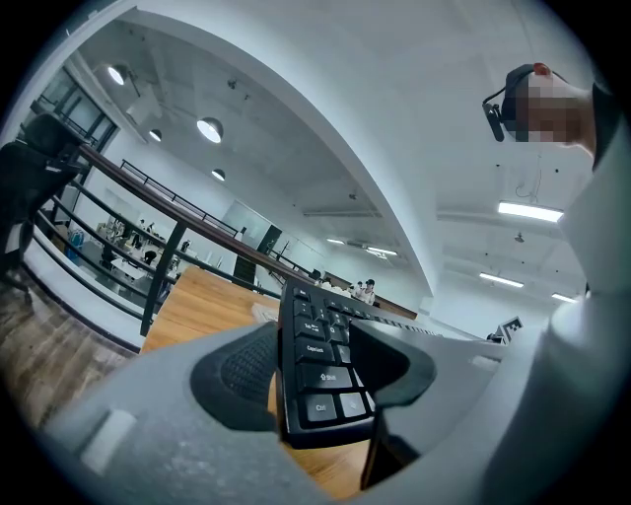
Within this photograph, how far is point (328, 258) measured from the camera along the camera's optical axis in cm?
635.8

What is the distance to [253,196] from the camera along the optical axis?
5.189m

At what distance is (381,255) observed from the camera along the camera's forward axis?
532.1 centimetres

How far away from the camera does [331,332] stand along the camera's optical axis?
0.107 metres

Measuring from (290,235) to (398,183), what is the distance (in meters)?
4.883

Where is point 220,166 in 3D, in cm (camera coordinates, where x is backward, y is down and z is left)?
(-411.9, -285.8, 319.7)

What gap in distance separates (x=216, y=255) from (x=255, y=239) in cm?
182.3

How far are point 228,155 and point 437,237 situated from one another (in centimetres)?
659.1

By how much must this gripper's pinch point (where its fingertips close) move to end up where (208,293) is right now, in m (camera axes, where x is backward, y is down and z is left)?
(-0.418, 0.123, 0.450)

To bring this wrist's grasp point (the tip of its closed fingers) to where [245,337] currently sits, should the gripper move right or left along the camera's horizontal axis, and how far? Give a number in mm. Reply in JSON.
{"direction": "left", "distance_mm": 44}

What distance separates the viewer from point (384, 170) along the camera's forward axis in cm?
153.4

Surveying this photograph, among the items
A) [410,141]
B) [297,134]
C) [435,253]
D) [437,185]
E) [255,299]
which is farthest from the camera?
[435,253]

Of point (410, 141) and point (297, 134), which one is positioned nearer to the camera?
point (410, 141)

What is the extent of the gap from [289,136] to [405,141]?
8.152 feet

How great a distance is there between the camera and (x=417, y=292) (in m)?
4.457

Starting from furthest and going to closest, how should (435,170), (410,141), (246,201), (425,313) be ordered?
(246,201), (425,313), (435,170), (410,141)

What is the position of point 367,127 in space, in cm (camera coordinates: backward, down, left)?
(-131.5, -136.1, -57.3)

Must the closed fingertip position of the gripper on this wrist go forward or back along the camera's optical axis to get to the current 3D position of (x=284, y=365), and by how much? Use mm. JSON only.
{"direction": "back", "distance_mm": 30}

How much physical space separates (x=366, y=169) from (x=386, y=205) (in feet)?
1.873

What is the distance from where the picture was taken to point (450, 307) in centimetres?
352.6

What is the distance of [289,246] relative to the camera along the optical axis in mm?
6074

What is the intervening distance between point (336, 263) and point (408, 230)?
14.192 feet

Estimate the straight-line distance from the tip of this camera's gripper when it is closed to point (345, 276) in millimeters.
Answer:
6134

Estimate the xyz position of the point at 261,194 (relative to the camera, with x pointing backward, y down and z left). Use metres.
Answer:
(-5.258, -2.125, 2.023)

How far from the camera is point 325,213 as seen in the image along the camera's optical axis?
5508 mm

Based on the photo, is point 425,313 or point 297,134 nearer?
point 297,134

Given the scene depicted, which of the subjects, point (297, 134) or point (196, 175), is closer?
point (297, 134)
